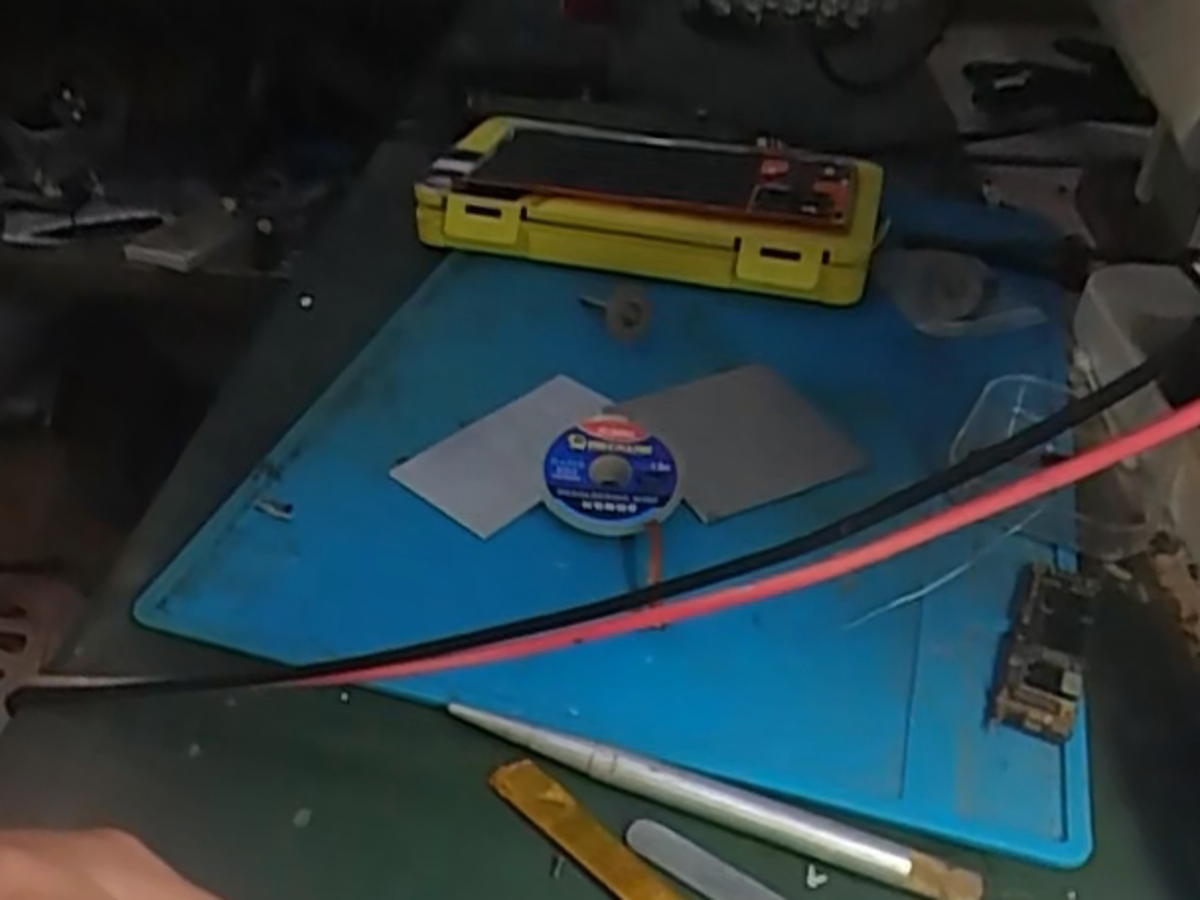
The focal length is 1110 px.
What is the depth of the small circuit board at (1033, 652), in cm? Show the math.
Edge pixels: (1065, 570), (1025, 732)
Real span ≈ 4.4 cm
Apparent span = √((1065 - 1025)² + (732 - 570)²) = 167 px
Depth = focal length × real span / apparent span = 1110 × 4.4 / 167 = 29.2 cm
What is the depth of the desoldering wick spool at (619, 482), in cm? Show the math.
Edge pixels: (541, 474), (681, 474)
Real span ≈ 4.2 cm
Apparent span = 681 - 541 = 140 px
Depth = focal length × real span / apparent span = 1110 × 4.2 / 140 = 33.3 cm
